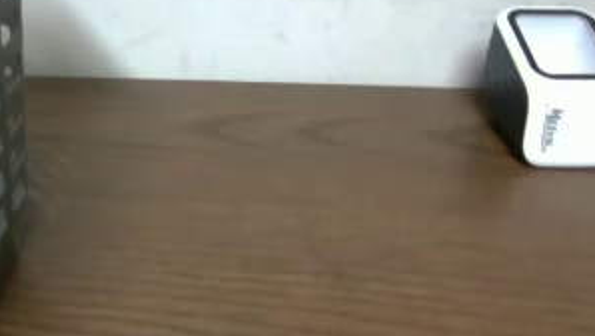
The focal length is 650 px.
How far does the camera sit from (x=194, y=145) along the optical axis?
504mm

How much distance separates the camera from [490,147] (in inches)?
21.09

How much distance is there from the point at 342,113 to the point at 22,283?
316 millimetres

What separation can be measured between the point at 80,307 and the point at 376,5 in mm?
386

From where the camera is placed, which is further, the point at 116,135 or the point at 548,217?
the point at 116,135

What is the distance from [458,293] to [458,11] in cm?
31.4

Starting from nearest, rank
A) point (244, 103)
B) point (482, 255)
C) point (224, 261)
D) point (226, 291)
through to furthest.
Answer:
point (226, 291)
point (224, 261)
point (482, 255)
point (244, 103)

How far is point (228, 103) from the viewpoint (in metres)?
0.575

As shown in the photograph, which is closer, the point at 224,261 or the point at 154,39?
the point at 224,261

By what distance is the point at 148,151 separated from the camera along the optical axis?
48.9cm

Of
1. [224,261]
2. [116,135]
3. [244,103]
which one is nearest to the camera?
[224,261]

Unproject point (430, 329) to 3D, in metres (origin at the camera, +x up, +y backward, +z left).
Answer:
(-0.085, -0.349, -0.069)

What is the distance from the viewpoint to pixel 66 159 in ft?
1.545

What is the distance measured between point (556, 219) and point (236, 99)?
279 millimetres

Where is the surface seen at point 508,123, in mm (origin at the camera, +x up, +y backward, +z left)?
(35, -536, -165)

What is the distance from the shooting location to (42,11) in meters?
0.572

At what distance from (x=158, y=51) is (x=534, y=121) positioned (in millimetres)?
328

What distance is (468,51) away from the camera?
0.622 m

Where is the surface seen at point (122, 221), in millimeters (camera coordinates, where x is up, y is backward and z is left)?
(-34, -408, 113)

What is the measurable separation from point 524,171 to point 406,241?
0.142m

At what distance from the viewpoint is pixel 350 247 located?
40.5 centimetres

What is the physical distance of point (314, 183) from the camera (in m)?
0.469

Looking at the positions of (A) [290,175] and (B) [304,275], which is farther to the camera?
(A) [290,175]
